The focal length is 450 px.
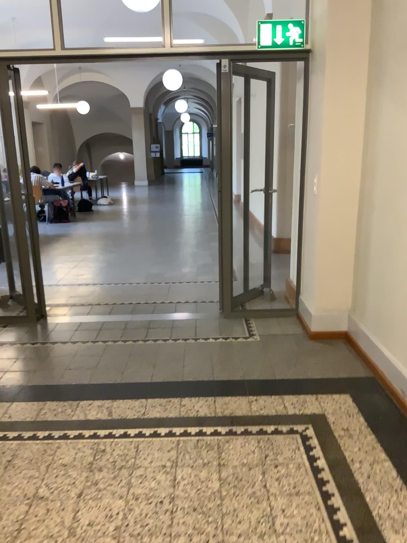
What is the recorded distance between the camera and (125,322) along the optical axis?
3.91 meters

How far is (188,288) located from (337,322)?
1.71 meters

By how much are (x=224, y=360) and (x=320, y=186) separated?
1.43 m

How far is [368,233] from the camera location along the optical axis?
312 centimetres

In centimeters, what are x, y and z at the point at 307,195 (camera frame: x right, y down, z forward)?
(84, -56, 363)

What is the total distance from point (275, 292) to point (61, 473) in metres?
2.85

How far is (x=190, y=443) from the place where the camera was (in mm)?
2295

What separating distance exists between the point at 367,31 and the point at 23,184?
9.51ft

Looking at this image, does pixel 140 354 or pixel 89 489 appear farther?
pixel 140 354

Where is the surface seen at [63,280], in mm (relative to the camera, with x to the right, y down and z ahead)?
(-1516, 158, 4949)

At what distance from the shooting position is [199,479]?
80.5 inches

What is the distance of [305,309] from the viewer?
374 cm

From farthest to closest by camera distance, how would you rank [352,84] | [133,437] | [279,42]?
[279,42]
[352,84]
[133,437]

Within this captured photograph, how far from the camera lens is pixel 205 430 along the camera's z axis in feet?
7.86

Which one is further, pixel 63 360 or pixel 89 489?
pixel 63 360

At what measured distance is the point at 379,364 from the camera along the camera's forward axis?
2.87 meters

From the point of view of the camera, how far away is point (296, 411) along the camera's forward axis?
2551 millimetres

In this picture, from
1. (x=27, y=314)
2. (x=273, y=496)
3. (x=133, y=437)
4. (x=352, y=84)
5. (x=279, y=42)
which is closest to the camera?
(x=273, y=496)

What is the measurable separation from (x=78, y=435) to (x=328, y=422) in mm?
1329

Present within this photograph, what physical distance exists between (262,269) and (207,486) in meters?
2.34

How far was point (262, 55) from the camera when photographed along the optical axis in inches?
136

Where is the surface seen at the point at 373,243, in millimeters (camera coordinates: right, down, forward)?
(1144, -145, 3045)

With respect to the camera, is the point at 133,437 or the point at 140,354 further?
the point at 140,354
